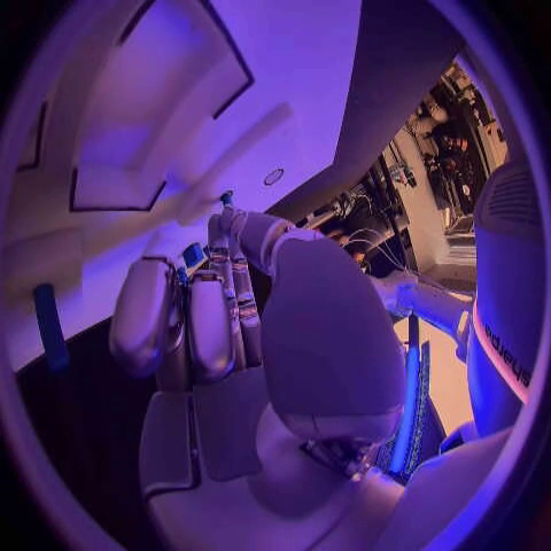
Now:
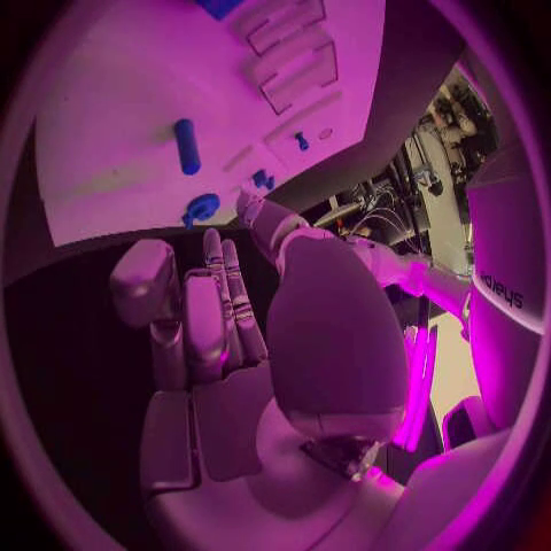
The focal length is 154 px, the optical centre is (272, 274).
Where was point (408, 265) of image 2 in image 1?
[394, 288]
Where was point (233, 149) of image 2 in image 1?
[135, 247]
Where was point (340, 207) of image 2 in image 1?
[317, 217]
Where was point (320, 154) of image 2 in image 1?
[276, 195]
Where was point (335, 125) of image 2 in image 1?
[289, 158]
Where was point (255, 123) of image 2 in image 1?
[142, 212]
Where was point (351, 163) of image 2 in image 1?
[322, 187]
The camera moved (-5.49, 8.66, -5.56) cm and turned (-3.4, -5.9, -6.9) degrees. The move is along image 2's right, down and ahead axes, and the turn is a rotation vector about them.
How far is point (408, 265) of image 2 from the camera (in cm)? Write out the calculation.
Match in image 1: (394, 288)
Lens distortion: too large to triangulate
Estimated depth ~ 39.7 cm
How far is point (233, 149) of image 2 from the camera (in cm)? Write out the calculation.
Match in image 1: (135, 247)
Lens distortion: too large to triangulate
Estimated depth ~ 16.6 cm
